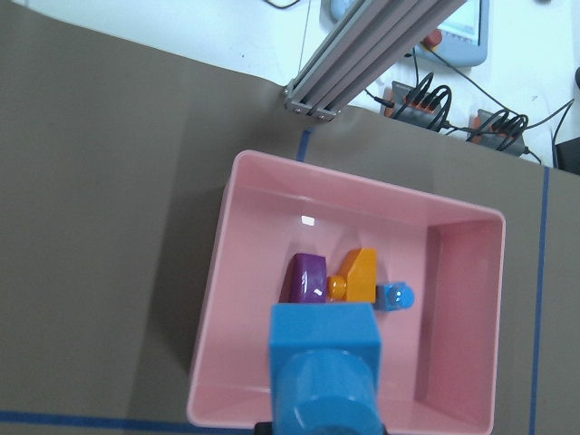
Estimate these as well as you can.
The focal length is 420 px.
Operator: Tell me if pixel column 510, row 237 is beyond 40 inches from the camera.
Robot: Nope.
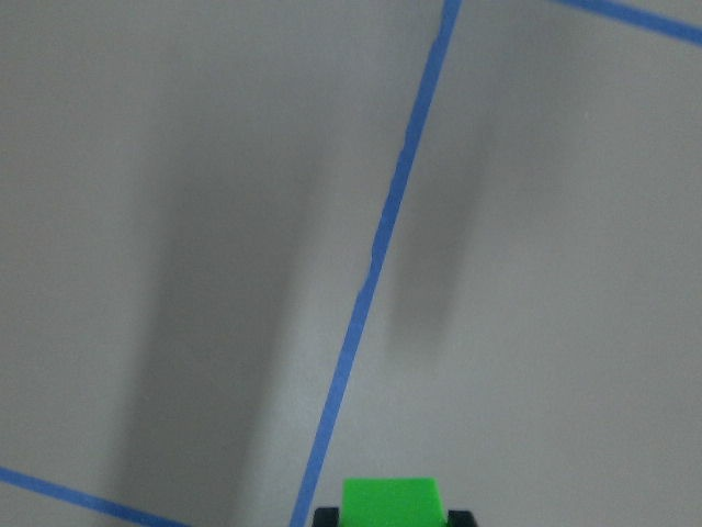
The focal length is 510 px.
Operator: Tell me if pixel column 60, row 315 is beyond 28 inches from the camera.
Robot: Nope.
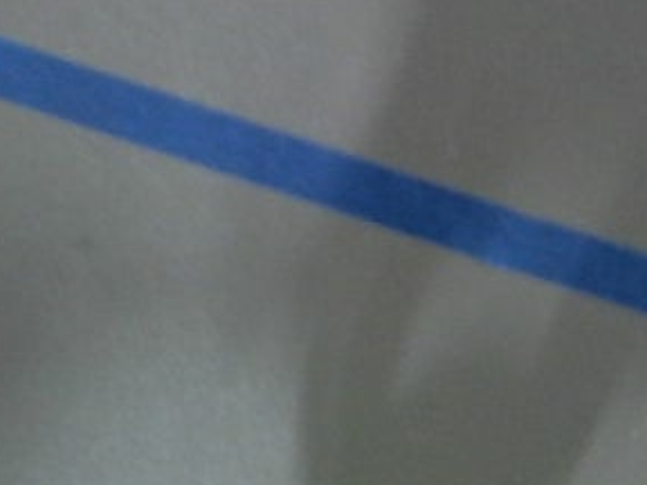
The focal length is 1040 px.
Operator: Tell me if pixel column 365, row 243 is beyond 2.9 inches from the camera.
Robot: Yep.
